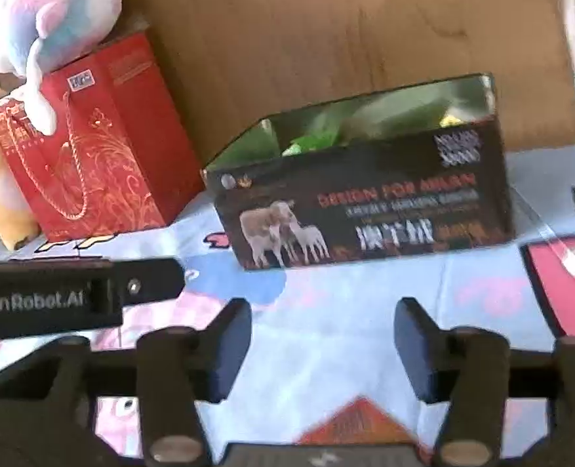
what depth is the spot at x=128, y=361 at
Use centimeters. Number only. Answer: 8.5
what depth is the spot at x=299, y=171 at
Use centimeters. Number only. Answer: 30.4
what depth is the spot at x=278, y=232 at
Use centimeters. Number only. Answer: 33.4
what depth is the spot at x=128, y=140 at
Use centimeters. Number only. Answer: 45.5
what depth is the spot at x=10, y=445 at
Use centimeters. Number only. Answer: 5.6
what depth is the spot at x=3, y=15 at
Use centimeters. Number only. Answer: 39.3
